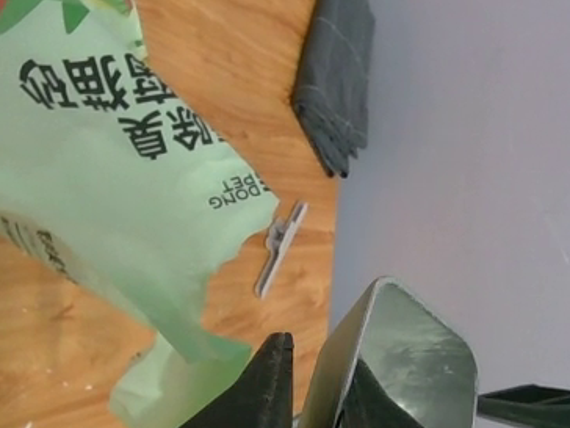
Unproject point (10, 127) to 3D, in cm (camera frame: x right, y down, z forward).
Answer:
(-11.9, -3.7, 27.7)

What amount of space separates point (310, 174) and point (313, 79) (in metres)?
0.132

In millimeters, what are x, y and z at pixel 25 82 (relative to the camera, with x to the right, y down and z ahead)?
(-113, -57, 279)

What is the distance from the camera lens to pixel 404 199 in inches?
36.42

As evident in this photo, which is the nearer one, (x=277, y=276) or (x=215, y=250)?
(x=215, y=250)

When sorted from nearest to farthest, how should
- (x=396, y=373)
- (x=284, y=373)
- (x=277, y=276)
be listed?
1. (x=284, y=373)
2. (x=396, y=373)
3. (x=277, y=276)

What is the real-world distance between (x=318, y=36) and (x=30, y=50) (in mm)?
545

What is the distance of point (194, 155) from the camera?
334 mm

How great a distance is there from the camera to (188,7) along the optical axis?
58.8 centimetres

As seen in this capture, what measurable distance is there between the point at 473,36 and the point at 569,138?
0.658 ft

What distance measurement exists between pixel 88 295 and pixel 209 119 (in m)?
0.222

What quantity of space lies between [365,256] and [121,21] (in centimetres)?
66.1

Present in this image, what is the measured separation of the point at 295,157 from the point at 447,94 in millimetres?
270

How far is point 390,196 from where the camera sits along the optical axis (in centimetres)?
93.6

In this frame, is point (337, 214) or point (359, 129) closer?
point (359, 129)

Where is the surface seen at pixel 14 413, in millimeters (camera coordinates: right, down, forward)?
(-195, 144, 438)

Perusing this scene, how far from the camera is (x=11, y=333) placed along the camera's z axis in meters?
0.435

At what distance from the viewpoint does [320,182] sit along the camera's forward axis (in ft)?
2.836

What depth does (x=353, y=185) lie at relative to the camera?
3.161 feet

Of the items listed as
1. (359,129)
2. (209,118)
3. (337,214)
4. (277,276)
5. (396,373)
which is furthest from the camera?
(337,214)

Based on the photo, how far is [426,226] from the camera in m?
0.909

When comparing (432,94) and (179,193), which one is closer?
(179,193)

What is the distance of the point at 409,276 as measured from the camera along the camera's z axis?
918 millimetres
